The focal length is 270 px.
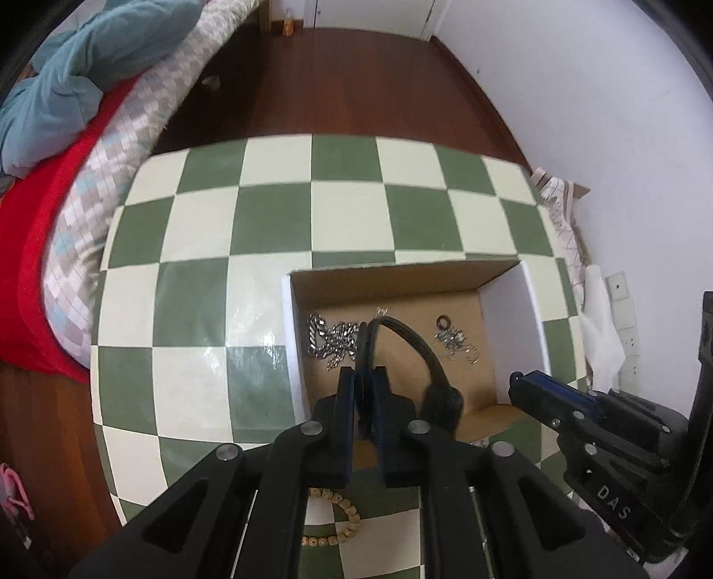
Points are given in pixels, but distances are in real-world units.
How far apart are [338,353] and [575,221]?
3.053 feet

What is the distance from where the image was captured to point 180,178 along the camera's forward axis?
236mm

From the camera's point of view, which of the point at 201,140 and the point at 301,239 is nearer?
the point at 301,239

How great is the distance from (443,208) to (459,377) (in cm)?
17.7

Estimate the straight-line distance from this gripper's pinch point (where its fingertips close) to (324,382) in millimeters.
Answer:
90

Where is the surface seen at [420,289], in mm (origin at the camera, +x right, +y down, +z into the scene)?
(51, -11, 223)

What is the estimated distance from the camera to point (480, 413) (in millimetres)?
213

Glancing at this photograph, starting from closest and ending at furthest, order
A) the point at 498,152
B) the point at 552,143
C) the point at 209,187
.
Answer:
the point at 209,187, the point at 552,143, the point at 498,152

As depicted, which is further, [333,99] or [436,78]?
[436,78]

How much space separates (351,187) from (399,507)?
31.1cm

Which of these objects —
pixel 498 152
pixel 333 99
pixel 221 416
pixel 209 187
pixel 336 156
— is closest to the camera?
pixel 221 416

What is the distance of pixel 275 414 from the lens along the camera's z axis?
0.650 ft

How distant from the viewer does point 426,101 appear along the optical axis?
1014 mm

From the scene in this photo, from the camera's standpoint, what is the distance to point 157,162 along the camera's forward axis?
0.237 m

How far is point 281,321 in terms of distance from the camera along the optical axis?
218mm

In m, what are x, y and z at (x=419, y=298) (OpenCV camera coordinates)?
(0.054, -0.004, 0.241)

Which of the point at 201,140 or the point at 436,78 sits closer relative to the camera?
the point at 201,140

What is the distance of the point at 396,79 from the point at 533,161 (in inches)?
30.76

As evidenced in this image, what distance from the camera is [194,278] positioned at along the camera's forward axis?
8.42 inches

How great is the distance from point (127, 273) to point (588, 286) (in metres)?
0.915

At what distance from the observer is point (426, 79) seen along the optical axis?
1088 millimetres

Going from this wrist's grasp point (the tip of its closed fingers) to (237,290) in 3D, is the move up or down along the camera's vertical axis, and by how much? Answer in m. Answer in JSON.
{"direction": "up", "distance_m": 0.045}

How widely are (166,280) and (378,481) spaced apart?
0.260m

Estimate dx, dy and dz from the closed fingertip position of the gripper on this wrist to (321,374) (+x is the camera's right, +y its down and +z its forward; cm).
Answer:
(-3.0, 2.2, 8.1)

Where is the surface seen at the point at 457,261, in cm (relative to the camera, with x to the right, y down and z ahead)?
(6.7, -2.8, 17.6)

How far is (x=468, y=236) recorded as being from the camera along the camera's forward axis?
27.1cm

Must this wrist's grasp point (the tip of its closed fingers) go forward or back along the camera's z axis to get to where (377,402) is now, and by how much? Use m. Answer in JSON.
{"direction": "back", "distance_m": 0.037}
